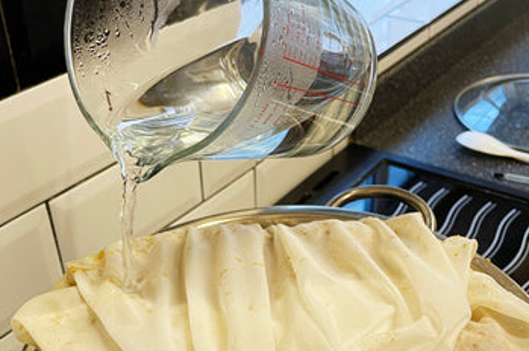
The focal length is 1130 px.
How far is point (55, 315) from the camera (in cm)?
72.1
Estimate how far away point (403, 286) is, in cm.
73.1
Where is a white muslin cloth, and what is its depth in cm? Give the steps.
Pixel: (253, 318)
Opposite edges: (26, 341), (463, 291)
Span in pixels = √((463 - 26)² + (341 - 291)²) = 440 px
Real span ≈ 27.5 cm
Depth = focal length · real span / span in pixels = 1130 · 27.5 / 440 = 70.6 cm
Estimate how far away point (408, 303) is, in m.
0.72
